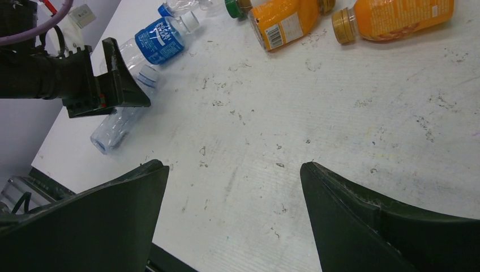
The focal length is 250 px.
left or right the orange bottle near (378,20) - right
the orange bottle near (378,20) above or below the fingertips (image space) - above
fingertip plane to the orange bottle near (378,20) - 19.3 cm
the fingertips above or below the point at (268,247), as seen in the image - above
